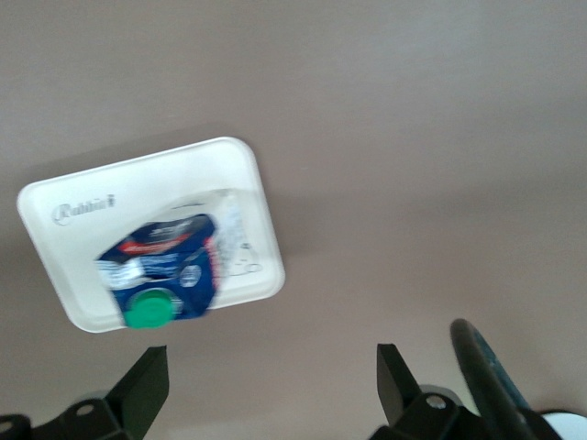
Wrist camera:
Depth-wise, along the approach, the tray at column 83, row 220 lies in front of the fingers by 294 millimeters.
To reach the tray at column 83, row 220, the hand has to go left.
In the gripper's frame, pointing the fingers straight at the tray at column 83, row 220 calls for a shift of 258 millimeters to the left and 28 millimeters up.
